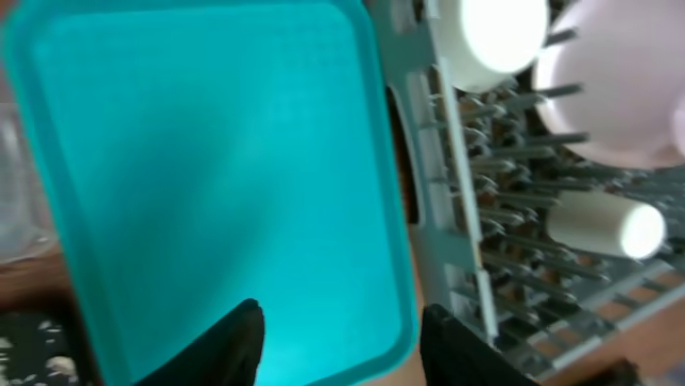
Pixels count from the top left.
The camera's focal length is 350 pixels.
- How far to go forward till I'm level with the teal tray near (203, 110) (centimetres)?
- 24.3 cm
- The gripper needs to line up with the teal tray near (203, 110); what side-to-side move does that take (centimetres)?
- Left 12.6 cm
